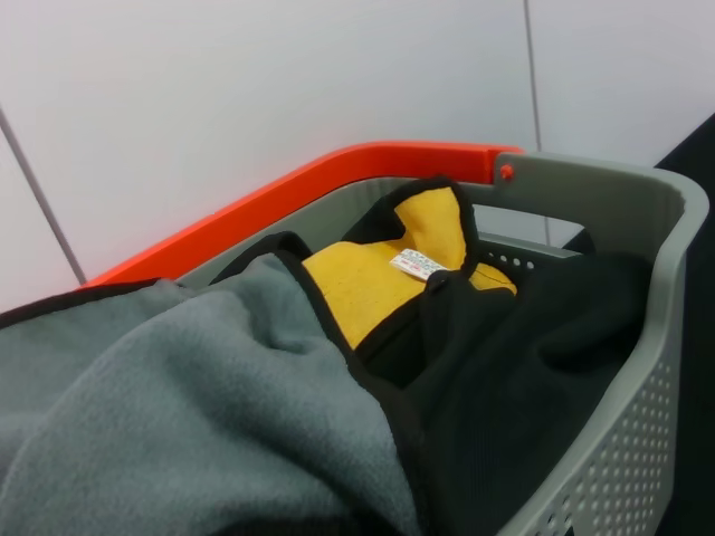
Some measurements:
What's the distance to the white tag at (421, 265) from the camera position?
35.5 cm
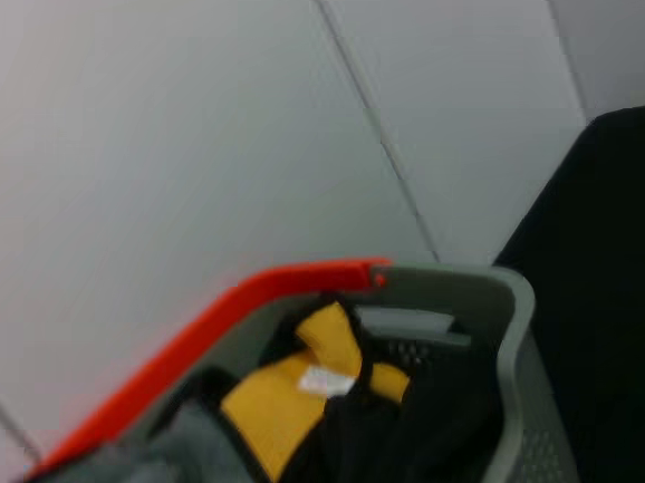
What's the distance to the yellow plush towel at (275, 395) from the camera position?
39.7 cm
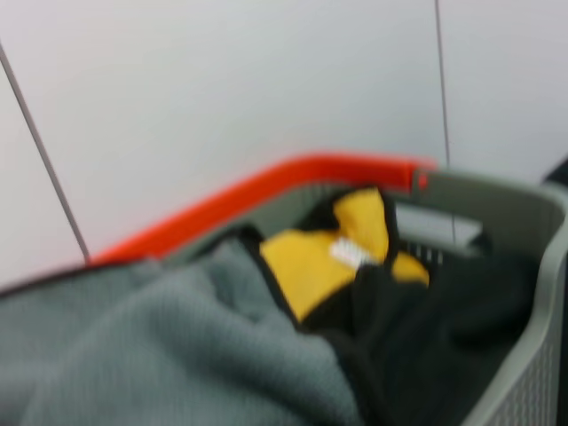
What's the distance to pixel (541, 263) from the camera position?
26.9 cm
